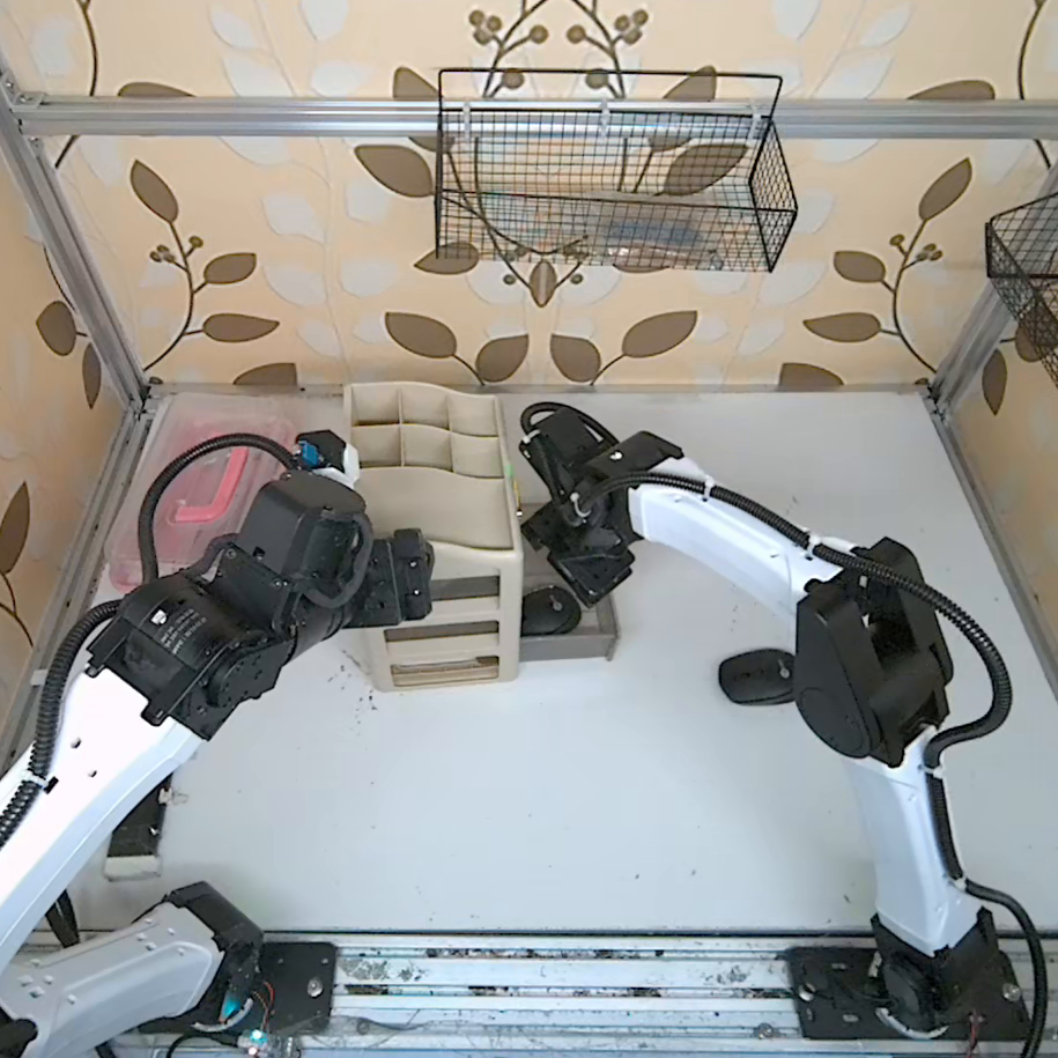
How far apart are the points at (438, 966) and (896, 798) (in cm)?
43.2
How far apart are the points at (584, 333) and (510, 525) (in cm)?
51.8
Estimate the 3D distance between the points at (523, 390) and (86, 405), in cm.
61.4
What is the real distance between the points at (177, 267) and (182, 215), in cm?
8.7
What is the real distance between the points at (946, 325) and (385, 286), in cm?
77.6
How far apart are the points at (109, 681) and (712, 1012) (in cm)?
60.6
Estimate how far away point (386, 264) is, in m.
1.11
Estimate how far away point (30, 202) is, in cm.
100.5
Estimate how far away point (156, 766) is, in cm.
45.0
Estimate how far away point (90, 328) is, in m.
1.16
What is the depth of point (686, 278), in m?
1.13
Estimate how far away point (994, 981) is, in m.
0.75
